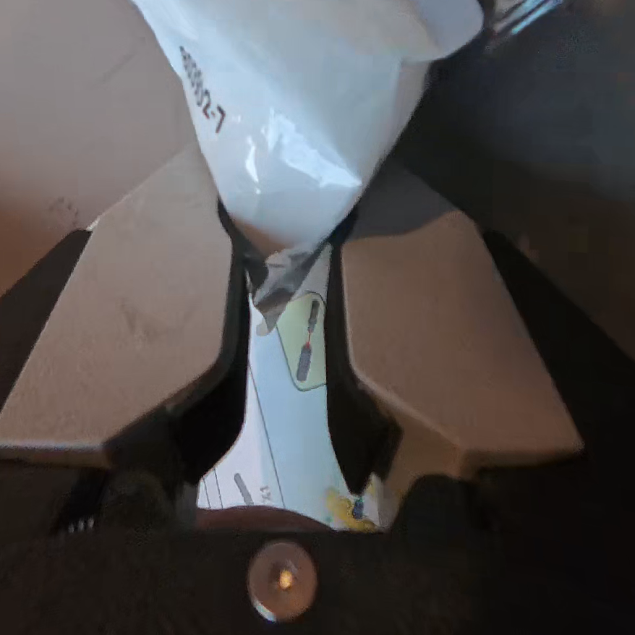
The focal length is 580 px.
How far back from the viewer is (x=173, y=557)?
5.8 centimetres

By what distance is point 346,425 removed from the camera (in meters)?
0.08

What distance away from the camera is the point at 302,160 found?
2.99 inches

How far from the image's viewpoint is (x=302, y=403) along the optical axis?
152 mm

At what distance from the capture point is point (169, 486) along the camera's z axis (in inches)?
3.07
